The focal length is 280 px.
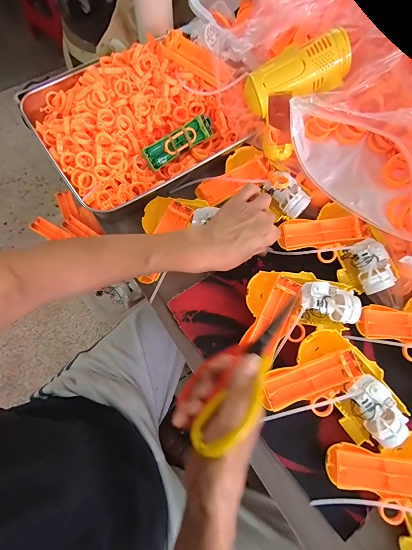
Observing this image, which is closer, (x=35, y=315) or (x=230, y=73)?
(x=230, y=73)

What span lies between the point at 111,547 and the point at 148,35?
639 millimetres

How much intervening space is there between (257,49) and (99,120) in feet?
0.779

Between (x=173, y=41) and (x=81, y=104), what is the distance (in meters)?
0.160

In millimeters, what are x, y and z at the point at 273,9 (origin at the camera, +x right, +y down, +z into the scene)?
(87, -343, 362)

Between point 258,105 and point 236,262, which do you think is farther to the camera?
point 258,105

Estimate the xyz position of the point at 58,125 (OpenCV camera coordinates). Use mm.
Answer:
(-207, -211, 394)

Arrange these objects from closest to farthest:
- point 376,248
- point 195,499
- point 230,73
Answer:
point 195,499, point 376,248, point 230,73

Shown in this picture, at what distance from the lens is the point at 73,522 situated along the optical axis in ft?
0.696

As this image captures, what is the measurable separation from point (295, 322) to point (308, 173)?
0.214m

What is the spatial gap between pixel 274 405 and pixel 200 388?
0.378 feet

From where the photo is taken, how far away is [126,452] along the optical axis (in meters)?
0.344

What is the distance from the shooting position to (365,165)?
38.4 centimetres

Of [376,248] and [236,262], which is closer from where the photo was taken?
[236,262]

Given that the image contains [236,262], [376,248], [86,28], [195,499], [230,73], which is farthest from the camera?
[86,28]

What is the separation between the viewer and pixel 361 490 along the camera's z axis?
299mm

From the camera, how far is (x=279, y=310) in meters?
0.350

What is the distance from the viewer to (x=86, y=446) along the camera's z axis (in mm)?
277

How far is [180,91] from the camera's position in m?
0.426

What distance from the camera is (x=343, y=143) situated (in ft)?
1.262

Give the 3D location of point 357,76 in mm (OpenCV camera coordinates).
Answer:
(193, -253, 357)

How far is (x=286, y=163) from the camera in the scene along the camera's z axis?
0.410 meters

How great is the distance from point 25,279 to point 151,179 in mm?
209
